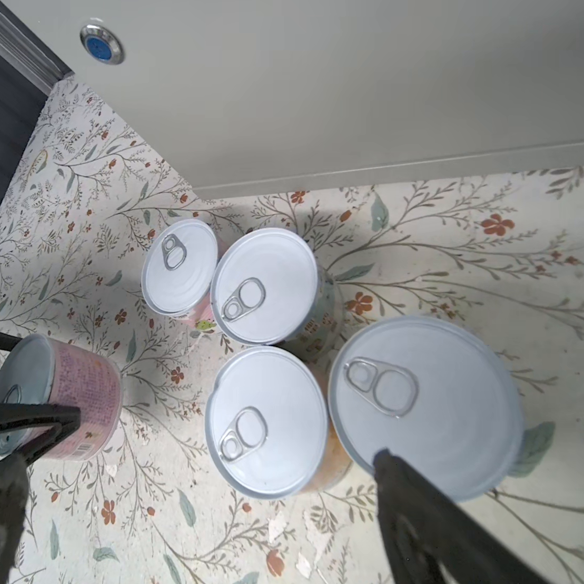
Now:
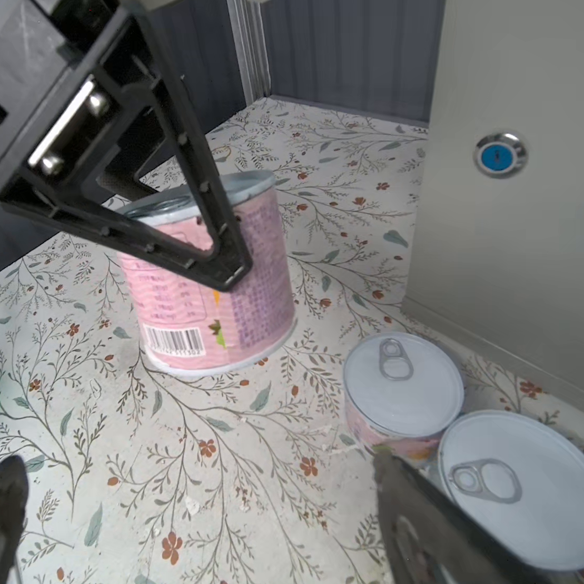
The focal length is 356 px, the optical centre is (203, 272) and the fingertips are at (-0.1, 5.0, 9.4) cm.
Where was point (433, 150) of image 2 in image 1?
[76, 68]
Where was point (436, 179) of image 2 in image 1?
[102, 88]
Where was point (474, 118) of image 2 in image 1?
[63, 27]
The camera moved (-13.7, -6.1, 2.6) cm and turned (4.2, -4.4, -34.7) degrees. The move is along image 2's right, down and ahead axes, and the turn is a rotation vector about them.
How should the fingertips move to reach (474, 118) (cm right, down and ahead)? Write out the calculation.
Match in image 1: (63, 27)
Lens distortion: small
Corrected for the turn = (63, 27) rotated by (-4.2, 4.4, 34.7) degrees = (244, 39)
Disparity in x = 244 - 474 = -230 px
Pixels from centre = 244 - 203 = 41 px
Depth = (focal length * move right - pixels from centre * move ahead) / disparity = (356 * (-13.7) - 41 * 2.6) / (-230) = (-4877.2 - 106.6) / (-230) = -4983.8 / (-230) = 21.7 cm
Right of the camera: about 16.6 cm
Down from the camera: about -8.8 cm
From the fingertips = (right, down, depth) - fingertips = (16.6, -8.8, 21.7) - (-0.1, 5.0, 9.4) = (16.7, -13.8, 12.3) cm
Is that point where the fingertips would close? no
